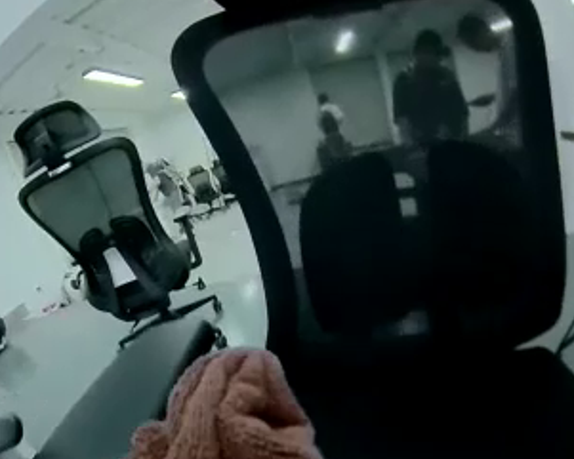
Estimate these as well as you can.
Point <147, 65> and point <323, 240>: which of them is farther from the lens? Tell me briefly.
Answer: Point <147, 65> is deeper.
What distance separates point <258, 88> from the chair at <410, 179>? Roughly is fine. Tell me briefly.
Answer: It's about 22 cm.
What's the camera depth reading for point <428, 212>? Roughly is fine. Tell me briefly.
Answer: It's 37 cm away.
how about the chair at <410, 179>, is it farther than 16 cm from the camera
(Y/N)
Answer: Y
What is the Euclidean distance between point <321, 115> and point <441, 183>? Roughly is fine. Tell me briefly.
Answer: Approximately 17 cm.
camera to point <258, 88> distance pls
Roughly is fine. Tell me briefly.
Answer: Roughly 38 cm.
